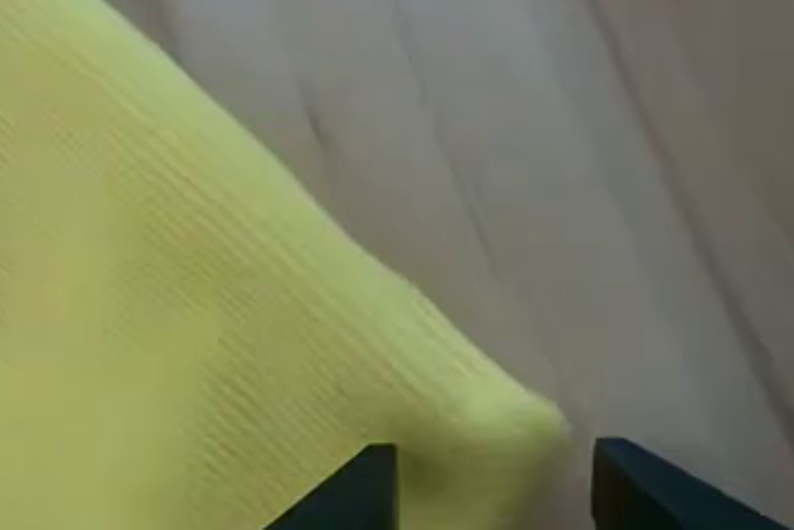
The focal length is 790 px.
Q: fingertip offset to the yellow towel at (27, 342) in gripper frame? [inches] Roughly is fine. 3 left, then 0 up, then 2 forward
